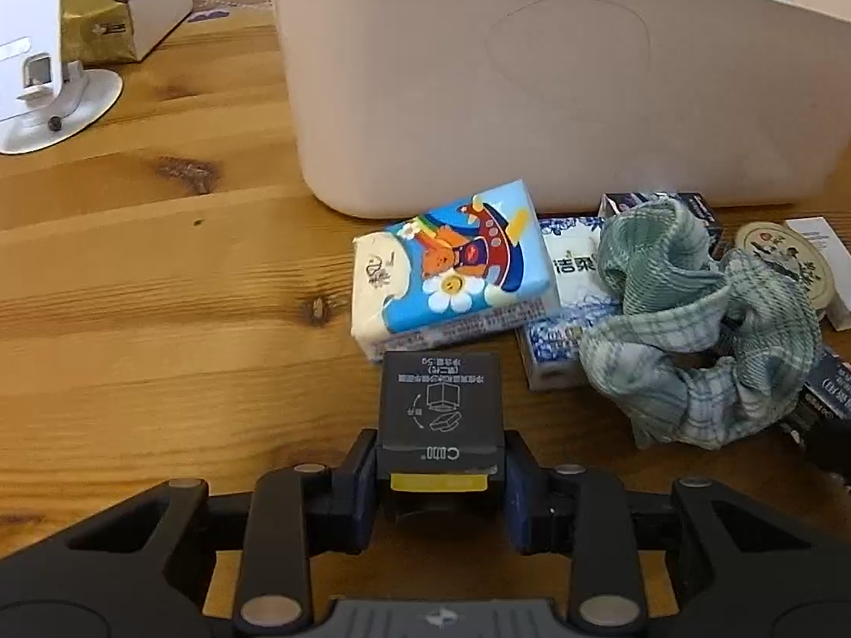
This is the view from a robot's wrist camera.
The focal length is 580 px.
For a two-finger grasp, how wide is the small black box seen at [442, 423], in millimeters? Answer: 30 mm
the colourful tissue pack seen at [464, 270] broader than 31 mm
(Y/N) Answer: Y
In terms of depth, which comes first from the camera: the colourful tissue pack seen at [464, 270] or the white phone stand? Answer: the colourful tissue pack
